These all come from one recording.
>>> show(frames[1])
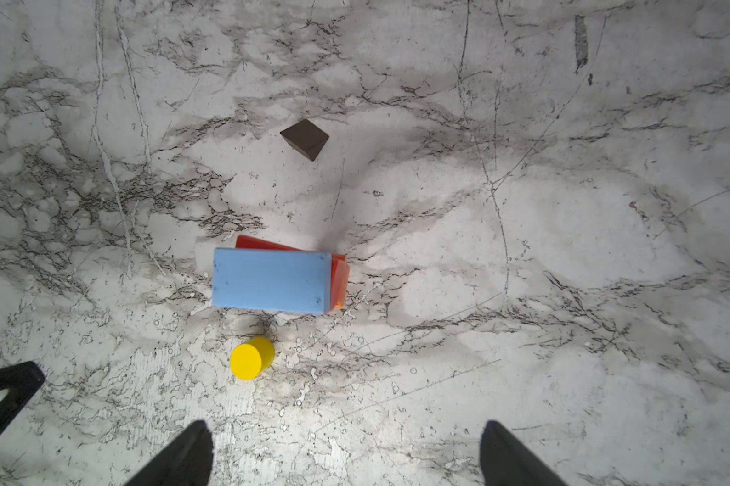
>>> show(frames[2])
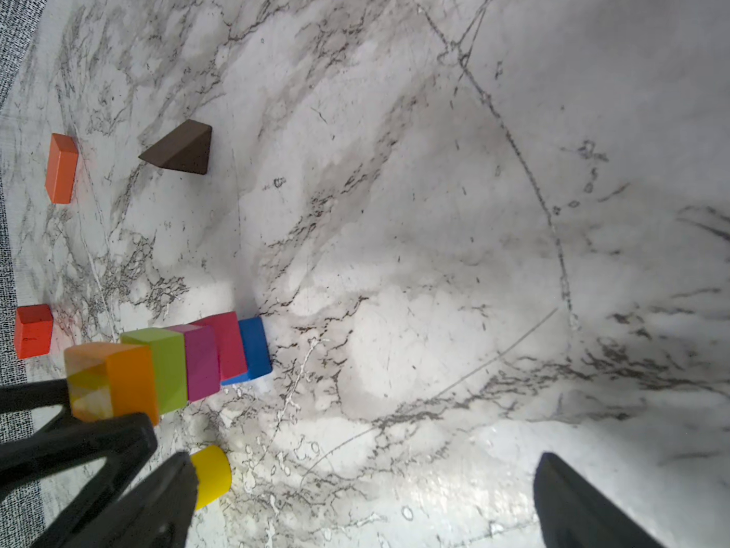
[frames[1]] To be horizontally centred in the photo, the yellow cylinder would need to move right.
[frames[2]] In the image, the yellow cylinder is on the left.
